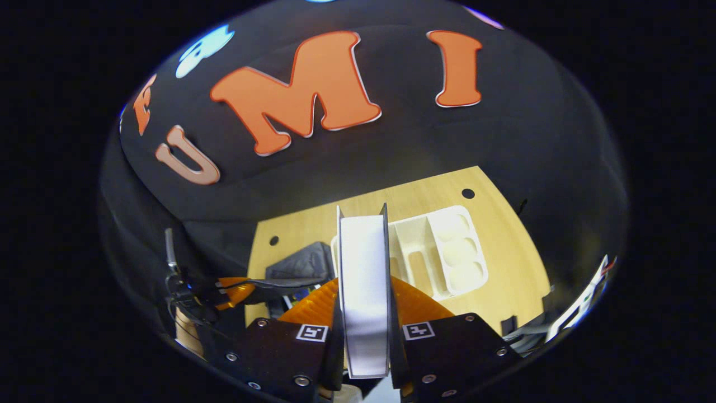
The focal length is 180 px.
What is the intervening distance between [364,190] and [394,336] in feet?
2.220

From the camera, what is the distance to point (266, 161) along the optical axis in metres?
0.491

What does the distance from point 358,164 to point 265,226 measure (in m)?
0.614

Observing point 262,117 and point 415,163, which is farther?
point 415,163

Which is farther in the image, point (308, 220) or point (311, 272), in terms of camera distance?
point (308, 220)

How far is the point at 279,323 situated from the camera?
6.6 cm

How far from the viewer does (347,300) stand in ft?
0.345

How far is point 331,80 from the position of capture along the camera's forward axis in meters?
0.298

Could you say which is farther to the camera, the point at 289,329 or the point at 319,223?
the point at 319,223

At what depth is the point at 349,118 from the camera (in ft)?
1.320

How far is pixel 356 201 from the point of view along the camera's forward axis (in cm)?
76.1

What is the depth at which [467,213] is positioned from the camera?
387 mm

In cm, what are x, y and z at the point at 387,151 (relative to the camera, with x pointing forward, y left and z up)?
(54.4, -9.1, 19.8)

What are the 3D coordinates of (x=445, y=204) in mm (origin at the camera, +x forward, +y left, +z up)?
(638, -335, 7)

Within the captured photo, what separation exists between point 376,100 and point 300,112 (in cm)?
18.7

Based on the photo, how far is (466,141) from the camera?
1.701 feet

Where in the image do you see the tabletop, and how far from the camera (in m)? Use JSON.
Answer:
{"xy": [503, 263], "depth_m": 0.426}

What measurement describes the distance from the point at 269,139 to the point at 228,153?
157 mm
